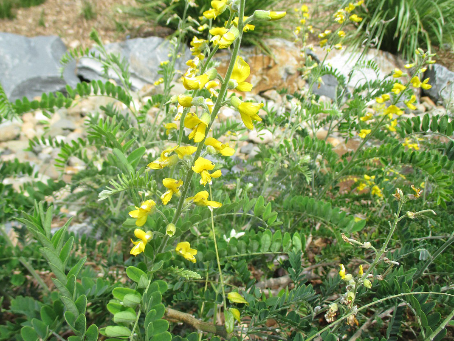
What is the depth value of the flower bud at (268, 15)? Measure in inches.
That's 11.2 inches.
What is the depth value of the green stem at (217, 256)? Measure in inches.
That's 13.9 inches.
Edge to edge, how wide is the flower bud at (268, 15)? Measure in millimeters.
I'd say 7 millimeters.
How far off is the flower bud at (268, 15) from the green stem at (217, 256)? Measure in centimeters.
Around 19.6 centimeters, point to point.
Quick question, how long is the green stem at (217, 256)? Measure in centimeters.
It comes to about 10.1 centimeters.
